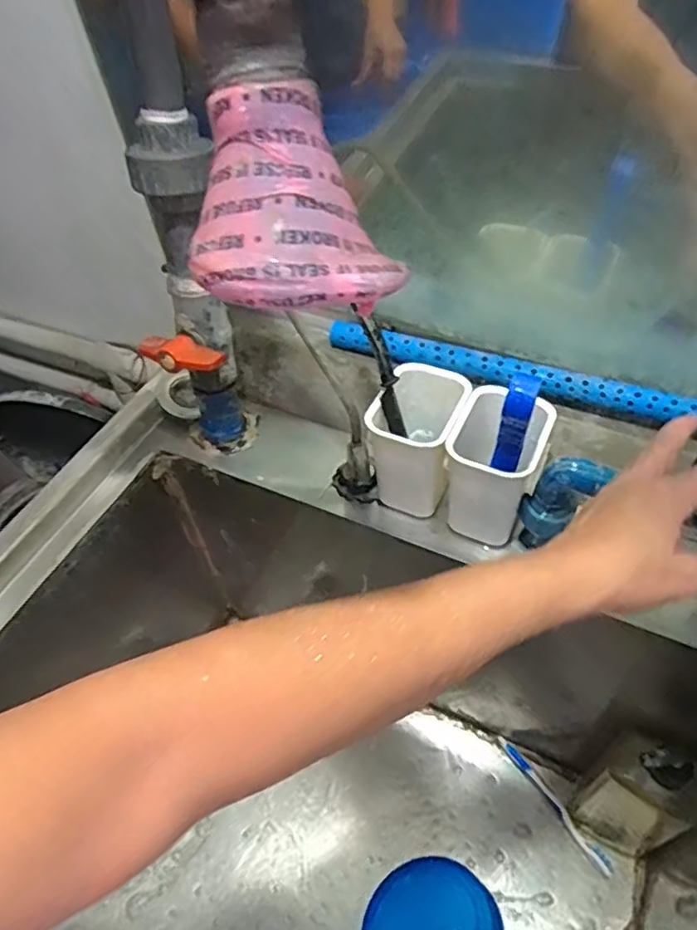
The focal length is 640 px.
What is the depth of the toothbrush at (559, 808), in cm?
76.8
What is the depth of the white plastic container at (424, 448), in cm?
57.2
